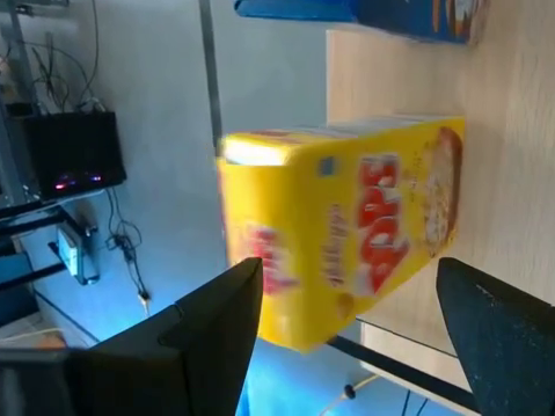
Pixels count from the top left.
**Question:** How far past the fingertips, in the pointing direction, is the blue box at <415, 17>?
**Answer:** about 1.4 inches

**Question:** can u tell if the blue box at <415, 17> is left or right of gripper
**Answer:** right

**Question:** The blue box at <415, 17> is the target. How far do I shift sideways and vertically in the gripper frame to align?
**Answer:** 0.8 inches to the right, 2.9 inches up

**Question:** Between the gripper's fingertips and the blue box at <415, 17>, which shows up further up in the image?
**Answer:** the blue box at <415, 17>

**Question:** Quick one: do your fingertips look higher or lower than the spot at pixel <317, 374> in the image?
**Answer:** higher

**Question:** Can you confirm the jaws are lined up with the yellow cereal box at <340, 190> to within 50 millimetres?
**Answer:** yes

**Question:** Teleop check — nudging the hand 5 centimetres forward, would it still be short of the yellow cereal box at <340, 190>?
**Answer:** no

